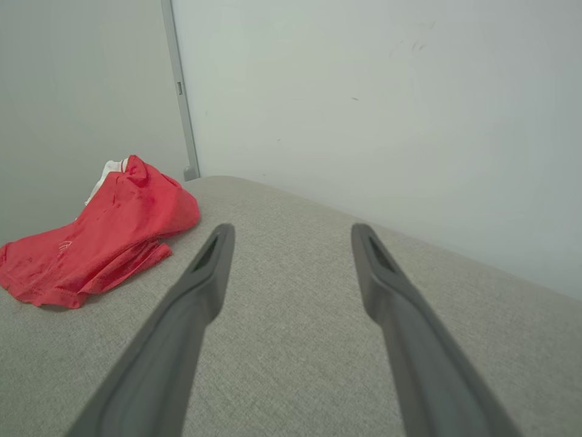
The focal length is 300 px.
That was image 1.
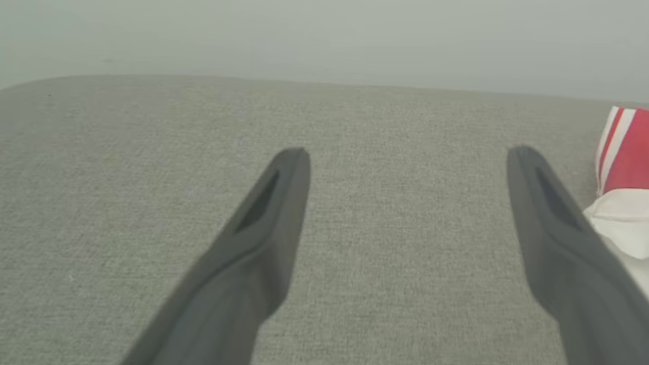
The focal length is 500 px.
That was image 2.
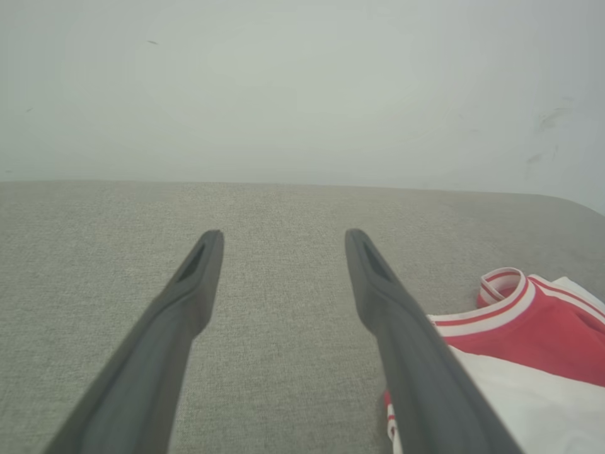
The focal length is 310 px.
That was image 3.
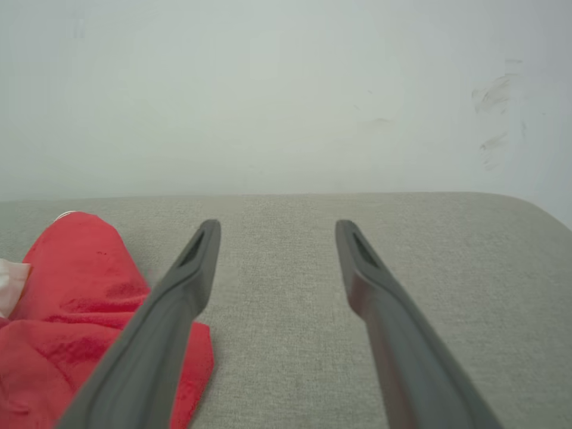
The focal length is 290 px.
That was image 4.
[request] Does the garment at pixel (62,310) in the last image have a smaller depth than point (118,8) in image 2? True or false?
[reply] True.
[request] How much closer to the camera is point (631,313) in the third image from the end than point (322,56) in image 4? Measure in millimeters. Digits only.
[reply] 426
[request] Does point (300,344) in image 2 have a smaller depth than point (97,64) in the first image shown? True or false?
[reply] True.
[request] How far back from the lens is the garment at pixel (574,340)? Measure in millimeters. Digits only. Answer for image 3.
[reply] 214
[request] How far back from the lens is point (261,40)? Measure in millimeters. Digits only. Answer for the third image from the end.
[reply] 630
